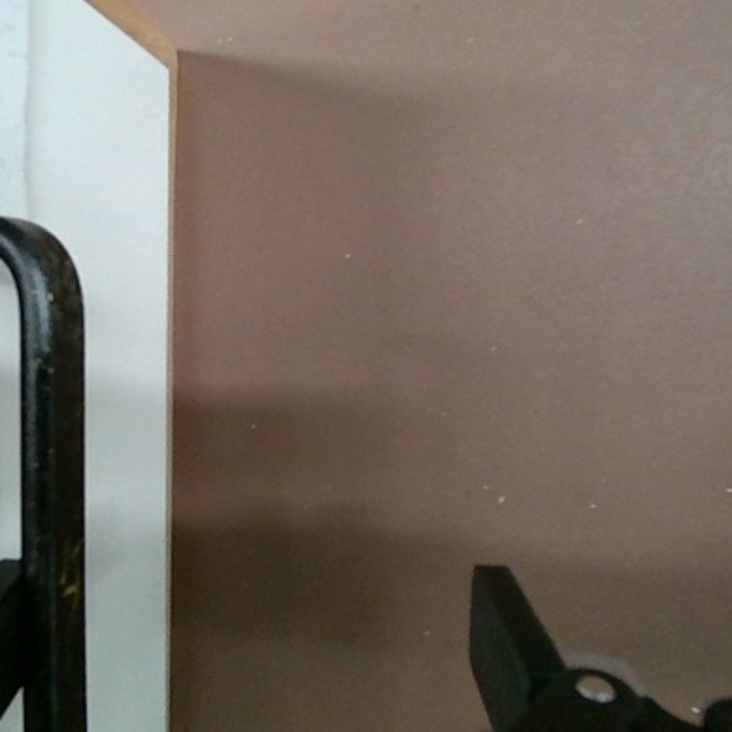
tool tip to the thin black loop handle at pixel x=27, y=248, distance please 92 millimetres
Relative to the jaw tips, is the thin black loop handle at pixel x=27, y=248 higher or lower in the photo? higher
